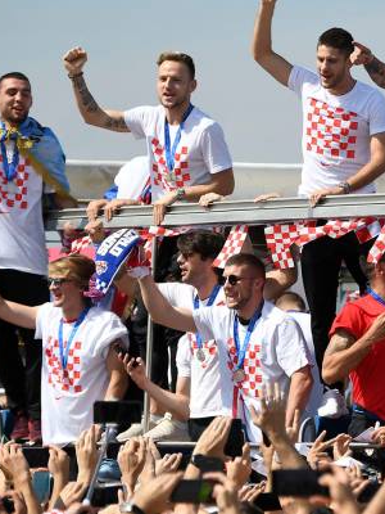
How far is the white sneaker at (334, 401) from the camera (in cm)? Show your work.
Edge pixels: (317, 410), (348, 410)
Physical size parallel to the image plane ≈ 17.5 cm
Apparent size = 348 - 317 = 31 px
Focal length ≈ 3420 px
Depth = focal length · physical size / apparent size = 3420 · 17.5 / 31 = 1930.6 cm
